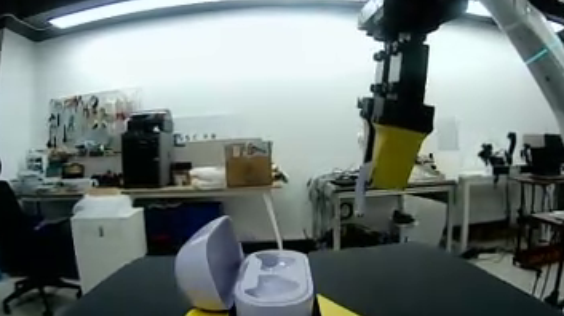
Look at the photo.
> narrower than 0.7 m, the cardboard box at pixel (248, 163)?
yes
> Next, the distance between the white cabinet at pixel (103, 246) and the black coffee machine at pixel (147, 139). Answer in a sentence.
The real-world distance between the white cabinet at pixel (103, 246) and the black coffee machine at pixel (147, 139) is approximately 1.002 m.
